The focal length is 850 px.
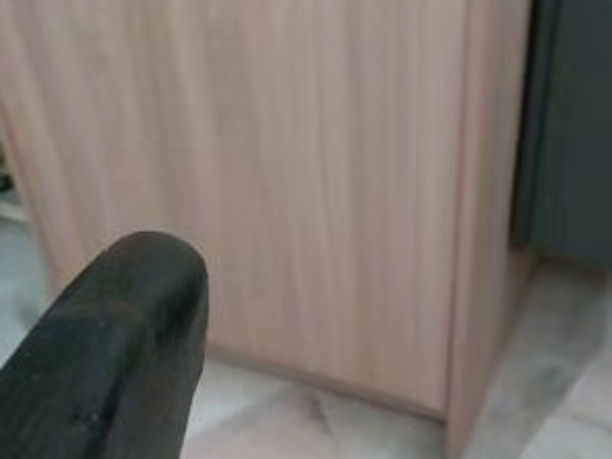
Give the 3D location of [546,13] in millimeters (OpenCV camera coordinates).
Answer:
(239, -214, 815)

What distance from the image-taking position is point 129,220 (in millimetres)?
1010

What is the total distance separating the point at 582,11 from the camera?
0.799m

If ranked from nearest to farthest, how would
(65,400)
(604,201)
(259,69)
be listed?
1. (65,400)
2. (259,69)
3. (604,201)

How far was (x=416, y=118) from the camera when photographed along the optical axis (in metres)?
0.753

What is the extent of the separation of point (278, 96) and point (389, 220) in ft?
0.538

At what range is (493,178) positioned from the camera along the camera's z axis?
82.8cm

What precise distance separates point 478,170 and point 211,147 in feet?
0.939

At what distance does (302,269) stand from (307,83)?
0.232m

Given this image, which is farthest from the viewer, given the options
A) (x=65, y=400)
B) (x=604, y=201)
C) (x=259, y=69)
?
(x=604, y=201)

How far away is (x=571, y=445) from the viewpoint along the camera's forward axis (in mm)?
1027

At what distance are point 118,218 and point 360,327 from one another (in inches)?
12.57

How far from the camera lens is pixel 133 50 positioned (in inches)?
33.67

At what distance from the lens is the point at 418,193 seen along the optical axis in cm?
80.0

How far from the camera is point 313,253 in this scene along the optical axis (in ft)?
2.980

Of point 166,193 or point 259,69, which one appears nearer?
point 259,69

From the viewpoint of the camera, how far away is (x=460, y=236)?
80.8cm

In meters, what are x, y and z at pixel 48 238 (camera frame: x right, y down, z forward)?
(-0.330, 0.013, 1.104)

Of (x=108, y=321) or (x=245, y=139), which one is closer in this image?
(x=108, y=321)

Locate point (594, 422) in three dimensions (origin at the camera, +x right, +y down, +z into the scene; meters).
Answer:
(0.373, 0.251, 1.051)

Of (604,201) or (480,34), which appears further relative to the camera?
(604,201)

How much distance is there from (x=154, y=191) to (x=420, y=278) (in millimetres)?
321

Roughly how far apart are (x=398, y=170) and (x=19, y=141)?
47.9 centimetres
